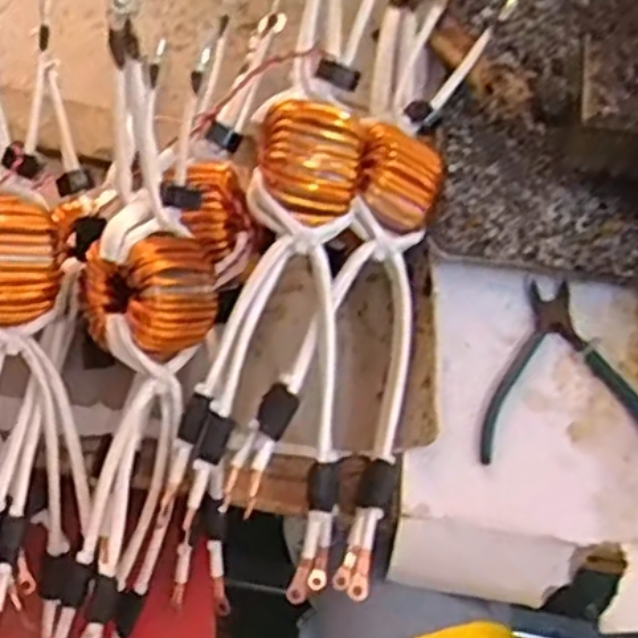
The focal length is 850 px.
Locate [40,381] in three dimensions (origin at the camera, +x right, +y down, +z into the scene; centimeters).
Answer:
(-18.2, 4.0, 54.0)

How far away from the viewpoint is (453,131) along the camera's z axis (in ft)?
2.314

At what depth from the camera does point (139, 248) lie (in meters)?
0.511

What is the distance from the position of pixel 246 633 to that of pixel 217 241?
751mm

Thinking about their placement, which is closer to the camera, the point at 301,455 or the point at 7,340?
the point at 7,340

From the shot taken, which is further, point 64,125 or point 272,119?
point 64,125

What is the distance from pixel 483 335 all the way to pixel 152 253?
247 mm

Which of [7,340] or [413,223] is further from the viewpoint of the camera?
[413,223]

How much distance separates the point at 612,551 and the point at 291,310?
277 mm

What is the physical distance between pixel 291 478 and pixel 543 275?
232 mm

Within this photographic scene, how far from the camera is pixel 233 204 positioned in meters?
0.582

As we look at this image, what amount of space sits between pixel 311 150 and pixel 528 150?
0.753 ft

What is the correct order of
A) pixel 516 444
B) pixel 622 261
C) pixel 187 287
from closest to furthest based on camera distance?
pixel 187 287 → pixel 516 444 → pixel 622 261

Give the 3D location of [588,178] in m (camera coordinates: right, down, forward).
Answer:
(0.198, -0.102, 0.683)

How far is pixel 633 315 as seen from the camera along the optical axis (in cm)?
63.9

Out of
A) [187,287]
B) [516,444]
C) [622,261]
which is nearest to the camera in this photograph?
[187,287]

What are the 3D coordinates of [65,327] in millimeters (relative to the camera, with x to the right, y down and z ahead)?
(-175, 6, 579)

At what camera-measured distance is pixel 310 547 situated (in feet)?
1.774

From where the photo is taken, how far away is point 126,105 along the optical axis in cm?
54.2

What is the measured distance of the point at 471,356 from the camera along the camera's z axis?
24.22 inches

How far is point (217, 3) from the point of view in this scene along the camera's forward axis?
78.1 centimetres

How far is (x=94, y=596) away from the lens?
1.676 ft

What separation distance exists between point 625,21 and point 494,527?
1.486 feet
